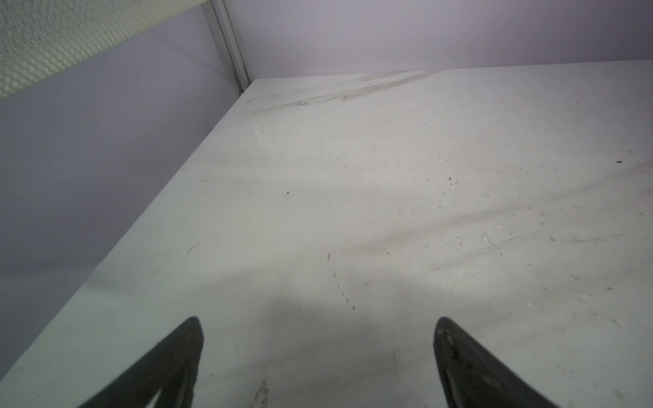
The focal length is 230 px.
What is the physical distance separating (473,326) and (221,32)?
19.48 inches

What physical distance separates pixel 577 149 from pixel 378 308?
233 mm

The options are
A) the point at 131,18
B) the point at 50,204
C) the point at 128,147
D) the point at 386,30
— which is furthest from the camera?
the point at 386,30

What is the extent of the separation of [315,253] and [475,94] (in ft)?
0.916

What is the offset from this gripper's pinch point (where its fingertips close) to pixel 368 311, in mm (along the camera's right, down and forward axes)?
(32, 16, 54)

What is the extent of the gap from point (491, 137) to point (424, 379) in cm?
22.2

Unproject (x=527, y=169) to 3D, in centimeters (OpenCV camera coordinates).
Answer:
(18.3, -2.5, 20.2)

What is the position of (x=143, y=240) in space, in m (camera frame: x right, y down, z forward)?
(-0.167, 0.035, 0.216)

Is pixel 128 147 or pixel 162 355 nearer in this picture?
pixel 162 355

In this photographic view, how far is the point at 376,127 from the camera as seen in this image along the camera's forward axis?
275 mm

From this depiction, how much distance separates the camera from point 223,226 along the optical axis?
212mm

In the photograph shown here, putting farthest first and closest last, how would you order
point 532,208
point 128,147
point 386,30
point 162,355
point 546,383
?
point 386,30
point 128,147
point 532,208
point 546,383
point 162,355

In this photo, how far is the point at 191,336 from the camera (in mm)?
87

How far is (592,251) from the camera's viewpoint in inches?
5.97

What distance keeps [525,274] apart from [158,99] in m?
0.416

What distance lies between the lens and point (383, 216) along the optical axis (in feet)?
0.633

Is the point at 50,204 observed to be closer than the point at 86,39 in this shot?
No

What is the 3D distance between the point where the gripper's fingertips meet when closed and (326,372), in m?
0.056

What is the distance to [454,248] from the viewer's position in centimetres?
16.6

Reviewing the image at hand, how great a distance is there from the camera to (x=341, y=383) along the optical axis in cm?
12.7

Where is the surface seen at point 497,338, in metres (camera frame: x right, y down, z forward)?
(0.101, 0.073, 0.130)

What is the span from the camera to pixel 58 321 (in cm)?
17.7

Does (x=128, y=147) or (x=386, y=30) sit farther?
(x=386, y=30)

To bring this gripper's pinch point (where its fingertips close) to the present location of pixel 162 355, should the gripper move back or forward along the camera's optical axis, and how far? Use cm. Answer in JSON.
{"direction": "back", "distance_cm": 2.2}

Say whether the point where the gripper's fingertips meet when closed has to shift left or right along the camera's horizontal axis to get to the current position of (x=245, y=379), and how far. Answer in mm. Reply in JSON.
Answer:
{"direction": "left", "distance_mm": 43}

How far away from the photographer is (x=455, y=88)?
30.4 cm

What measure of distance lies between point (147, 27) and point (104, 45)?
0.034 metres
